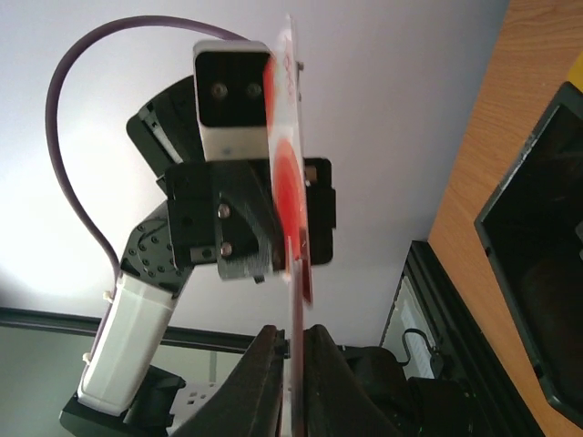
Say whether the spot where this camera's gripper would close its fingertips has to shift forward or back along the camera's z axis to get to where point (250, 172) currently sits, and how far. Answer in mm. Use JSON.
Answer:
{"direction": "forward", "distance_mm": 85}

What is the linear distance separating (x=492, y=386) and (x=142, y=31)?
0.617 metres

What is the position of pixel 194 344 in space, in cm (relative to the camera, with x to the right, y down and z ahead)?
(-20.5, 27.1, 75.2)

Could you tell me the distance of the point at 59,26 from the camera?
512 millimetres

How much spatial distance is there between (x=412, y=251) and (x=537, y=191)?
0.404 meters

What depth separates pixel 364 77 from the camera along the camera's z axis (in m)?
0.538

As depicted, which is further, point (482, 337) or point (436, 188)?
point (436, 188)

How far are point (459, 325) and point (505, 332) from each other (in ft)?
0.331

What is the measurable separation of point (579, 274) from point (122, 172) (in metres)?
0.616

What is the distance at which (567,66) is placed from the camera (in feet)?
1.034

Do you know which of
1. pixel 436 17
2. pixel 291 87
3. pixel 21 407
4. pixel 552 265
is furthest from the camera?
pixel 21 407

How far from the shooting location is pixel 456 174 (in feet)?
1.637

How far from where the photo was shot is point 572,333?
21.2cm

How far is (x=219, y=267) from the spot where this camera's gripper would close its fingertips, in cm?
11.0

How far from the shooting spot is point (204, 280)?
0.689m

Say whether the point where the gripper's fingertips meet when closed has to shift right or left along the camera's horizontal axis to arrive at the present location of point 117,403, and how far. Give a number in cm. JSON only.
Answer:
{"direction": "left", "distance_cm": 18.0}

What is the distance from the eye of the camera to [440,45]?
51.2 centimetres

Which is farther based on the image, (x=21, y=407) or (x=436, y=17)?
(x=21, y=407)

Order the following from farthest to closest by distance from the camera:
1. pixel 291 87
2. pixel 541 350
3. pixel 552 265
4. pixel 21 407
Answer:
pixel 21 407 → pixel 552 265 → pixel 541 350 → pixel 291 87

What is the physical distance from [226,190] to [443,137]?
1.613 ft

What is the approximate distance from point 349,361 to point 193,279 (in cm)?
38.9

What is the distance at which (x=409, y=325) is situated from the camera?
2.010ft

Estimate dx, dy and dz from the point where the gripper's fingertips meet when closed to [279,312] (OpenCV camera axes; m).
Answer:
(-0.026, 0.161, 0.624)

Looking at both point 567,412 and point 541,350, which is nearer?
point 567,412

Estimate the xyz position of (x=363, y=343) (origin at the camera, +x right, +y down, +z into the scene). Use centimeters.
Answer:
(16.0, 28.0, 78.4)

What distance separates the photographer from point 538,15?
0.363 metres

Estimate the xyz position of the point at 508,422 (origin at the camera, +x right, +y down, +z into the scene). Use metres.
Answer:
(0.200, 0.189, 0.324)
